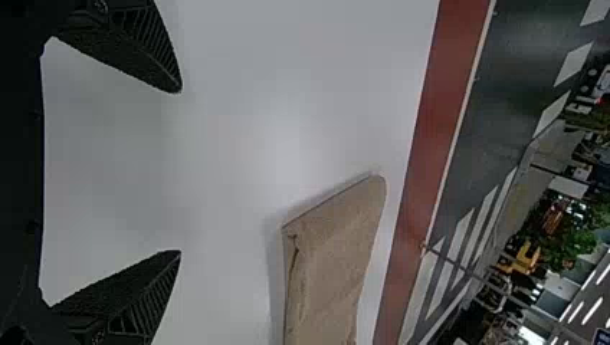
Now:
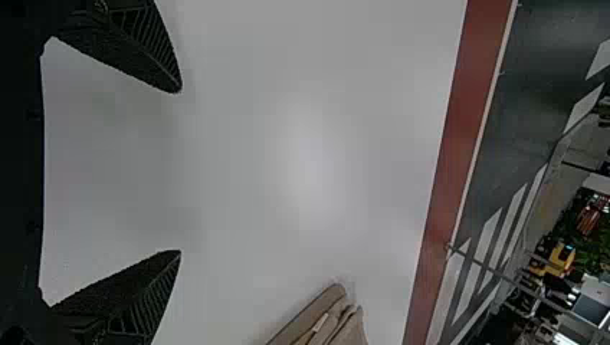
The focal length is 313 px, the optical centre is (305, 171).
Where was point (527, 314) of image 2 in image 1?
[495, 309]
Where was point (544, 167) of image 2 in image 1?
[514, 169]
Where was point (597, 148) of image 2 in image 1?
[562, 152]
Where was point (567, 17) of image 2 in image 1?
[538, 27]
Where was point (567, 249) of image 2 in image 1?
[533, 247]
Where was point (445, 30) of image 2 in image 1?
[415, 39]
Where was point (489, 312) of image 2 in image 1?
[460, 308]
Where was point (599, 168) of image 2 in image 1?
[563, 171]
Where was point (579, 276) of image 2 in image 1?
[542, 273]
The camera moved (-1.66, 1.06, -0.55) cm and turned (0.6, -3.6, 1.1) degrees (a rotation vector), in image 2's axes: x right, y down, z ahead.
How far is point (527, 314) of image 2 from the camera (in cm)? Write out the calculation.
Match in image 1: (495, 309)
Lens distortion: small
Without the rotation = (495, 309) rotated by (-0.6, 3.6, -1.1) degrees = (527, 315)
Shift in y = 315 − 314 = 1 px, too small to triangulate
Depth ≈ 638.7 cm
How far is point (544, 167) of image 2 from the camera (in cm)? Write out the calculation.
Match in image 1: (514, 169)
Lens distortion: small
Without the rotation = (514, 169) rotated by (-0.6, 3.6, -1.1) degrees = (544, 168)
Shift in y = 168 − 167 = 1 px, too small to triangulate
Depth ≈ 522.9 cm
